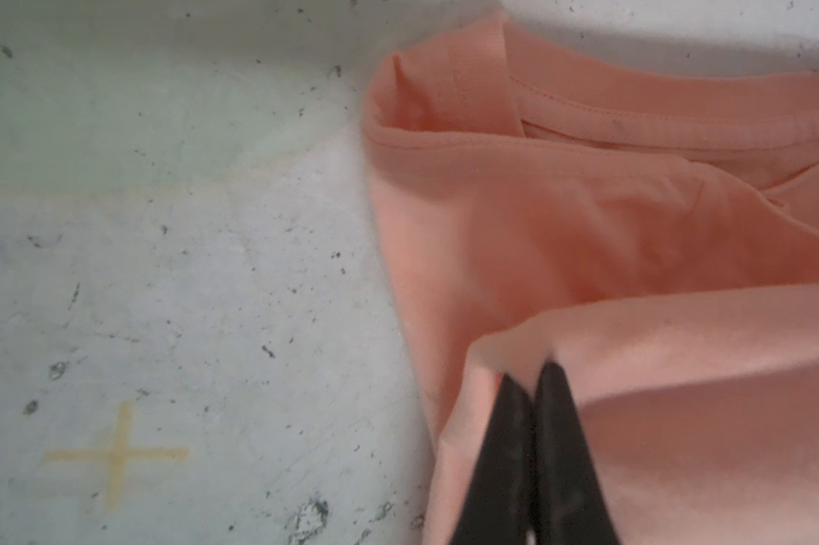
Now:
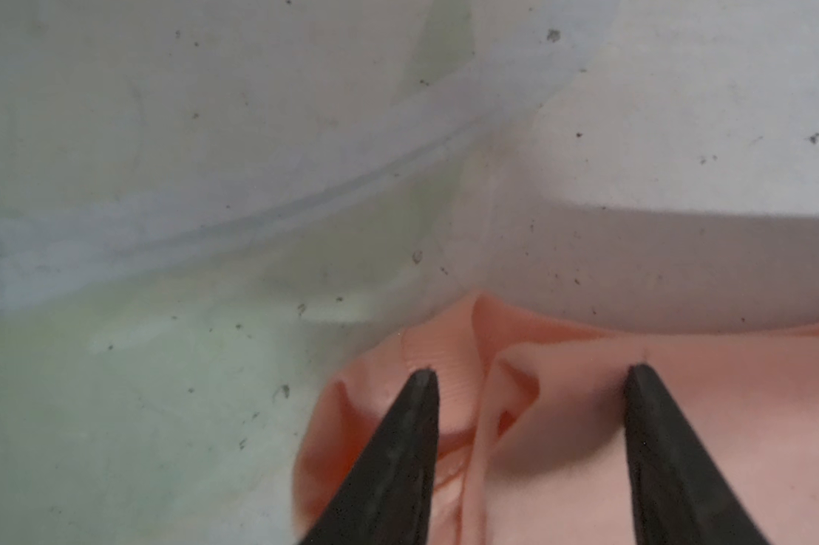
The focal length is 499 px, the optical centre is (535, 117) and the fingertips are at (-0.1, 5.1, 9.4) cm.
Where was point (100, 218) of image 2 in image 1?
out of view
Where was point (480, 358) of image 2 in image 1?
[508, 72]
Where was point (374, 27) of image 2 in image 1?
out of view
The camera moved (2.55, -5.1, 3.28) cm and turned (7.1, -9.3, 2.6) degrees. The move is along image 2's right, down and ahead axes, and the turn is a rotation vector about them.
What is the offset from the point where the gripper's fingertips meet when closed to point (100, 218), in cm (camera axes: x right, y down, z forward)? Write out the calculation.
Same point in image 1: out of view, so can't triangulate
Depth by eye ~ 10.7 cm
Right of the camera ~ -9.3 cm
Down from the camera ~ 2.0 cm
From the fingertips = (right, down, depth) - fingertips = (-9.3, 2.0, 10.7) - (-0.1, 5.1, 9.4) = (-9.2, -3.1, 1.3) cm
Is that point where the fingertips would close? no
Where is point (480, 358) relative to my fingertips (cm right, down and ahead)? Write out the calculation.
Same point in image 1: (508, 72)
Lens distortion: small, but non-square pixels can throw off triangulation
Depth by eye ~ 10.6 cm
Right of the camera ~ -1.2 cm
Down from the camera ~ 4.8 cm
From the fingertips = (right, down, depth) - fingertips = (-1.2, 4.8, 10.6) - (-0.1, 5.1, 9.4) = (-1.1, -0.3, 1.2) cm
Is that point where the fingertips would close? maybe
